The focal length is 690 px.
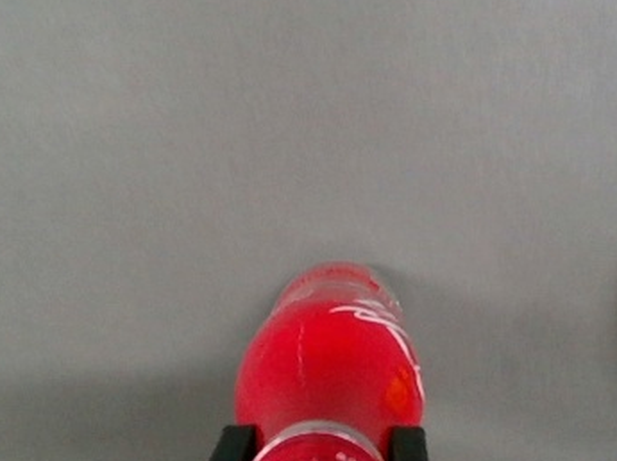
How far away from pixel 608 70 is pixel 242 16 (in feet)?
0.531

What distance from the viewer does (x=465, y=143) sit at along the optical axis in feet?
0.979

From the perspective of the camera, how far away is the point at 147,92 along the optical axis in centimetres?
30.8

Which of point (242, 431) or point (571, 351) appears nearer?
point (242, 431)

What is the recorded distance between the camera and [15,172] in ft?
1.033

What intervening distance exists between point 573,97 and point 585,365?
11.9 cm

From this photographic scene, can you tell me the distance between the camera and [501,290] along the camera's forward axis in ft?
0.986

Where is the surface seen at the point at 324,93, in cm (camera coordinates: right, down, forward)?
(0.8, -6.0, 30.2)

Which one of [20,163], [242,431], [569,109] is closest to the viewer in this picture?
[242,431]

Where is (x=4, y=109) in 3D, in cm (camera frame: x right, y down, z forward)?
(-13.4, -5.4, 31.4)

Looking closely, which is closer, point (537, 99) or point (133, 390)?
point (537, 99)

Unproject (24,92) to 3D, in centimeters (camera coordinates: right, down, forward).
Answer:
(-12.5, -6.1, 31.2)

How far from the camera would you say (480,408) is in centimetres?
30.4

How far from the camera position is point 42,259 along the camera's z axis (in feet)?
1.037

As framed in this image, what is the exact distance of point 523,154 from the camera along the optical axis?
29.7 cm

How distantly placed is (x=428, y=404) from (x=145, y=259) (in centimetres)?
14.2

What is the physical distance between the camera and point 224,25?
304mm

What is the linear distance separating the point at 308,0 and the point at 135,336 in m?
0.168

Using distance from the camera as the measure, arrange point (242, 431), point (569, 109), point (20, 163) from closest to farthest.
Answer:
1. point (242, 431)
2. point (569, 109)
3. point (20, 163)

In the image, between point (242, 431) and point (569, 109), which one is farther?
point (569, 109)

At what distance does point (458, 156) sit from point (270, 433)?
19.0 centimetres

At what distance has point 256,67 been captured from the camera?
30.4 centimetres

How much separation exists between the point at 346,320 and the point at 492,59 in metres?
0.174
